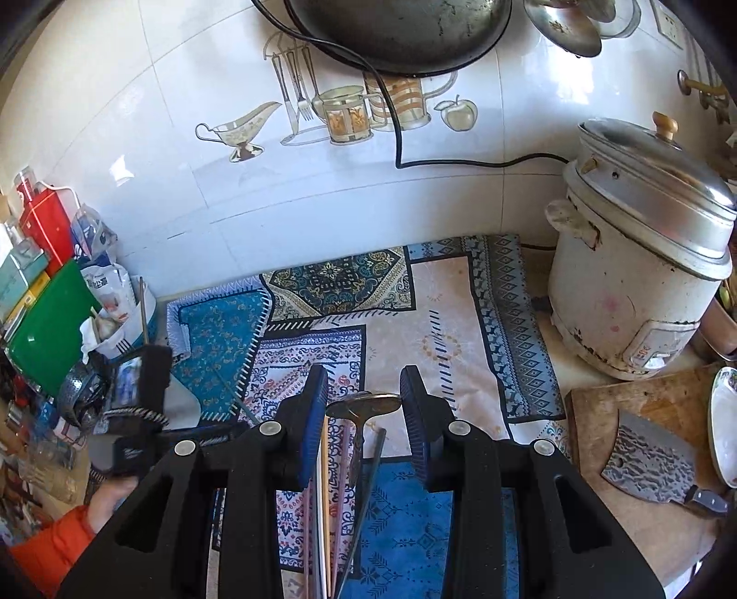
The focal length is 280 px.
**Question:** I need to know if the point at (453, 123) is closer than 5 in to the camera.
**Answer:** nope

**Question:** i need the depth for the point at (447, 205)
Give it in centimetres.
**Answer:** It's 36.6 cm away.

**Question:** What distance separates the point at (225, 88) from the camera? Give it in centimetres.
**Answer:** I'd say 25.4 cm.

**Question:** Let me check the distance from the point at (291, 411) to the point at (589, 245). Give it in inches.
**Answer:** ~11.6 in

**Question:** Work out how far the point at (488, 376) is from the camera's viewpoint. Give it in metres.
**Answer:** I'd estimate 0.302 m.

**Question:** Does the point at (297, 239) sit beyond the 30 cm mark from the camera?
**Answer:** yep

